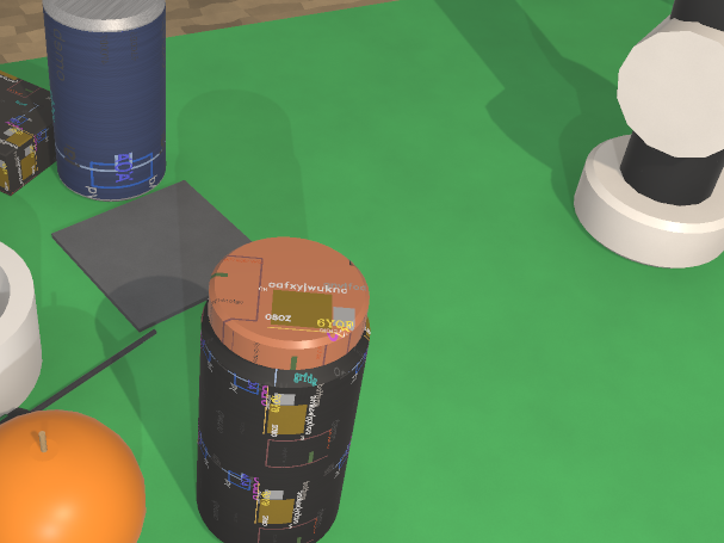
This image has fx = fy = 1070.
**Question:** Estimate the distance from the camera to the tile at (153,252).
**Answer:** Relative to the camera, the tile at (153,252) sits at a depth of 601 millimeters.

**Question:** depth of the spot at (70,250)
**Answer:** In camera coordinates, the spot at (70,250) has a depth of 595 millimeters.

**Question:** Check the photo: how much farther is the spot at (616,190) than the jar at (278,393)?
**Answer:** Taking the jar at (278,393) as the reference, the spot at (616,190) is farther away by 254 millimeters.

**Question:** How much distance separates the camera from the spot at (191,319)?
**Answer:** The distance from the camera to the spot at (191,319) is 571 millimeters.

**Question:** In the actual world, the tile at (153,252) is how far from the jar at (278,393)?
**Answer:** As the crow flies, the tile at (153,252) to the jar at (278,393) is 235 millimeters.

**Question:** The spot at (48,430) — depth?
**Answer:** From the viewpoint of this photo, the spot at (48,430) is 418 millimeters away.

